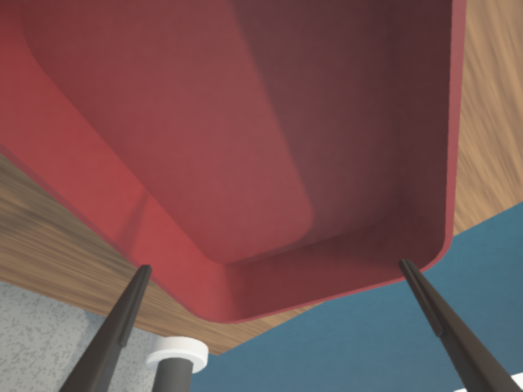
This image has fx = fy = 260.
1. After a 0.06 m push forward along its pointing axis, is the end effector still shy of the bin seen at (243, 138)? (Y/N)
Y
2. Say whether the arm needs to shift left or right to align with pixel (340, 2). Reply in plain English.
Looks like right.
3. Need the left-right offset of the bin wrt the fingertips. Reply in plain English.
Something like 0.017 m to the left.
4. Would you say pixel (109, 209) is less than 0.2 m from the gripper's fingertips? (Y/N)
Y
5. Is pixel (351, 233) to your left, gripper-wise? (Y/N)
N
6. Is the gripper going to be short of pixel (351, 233) even after moving 0.2 m in the direction it points? (Y/N)
N
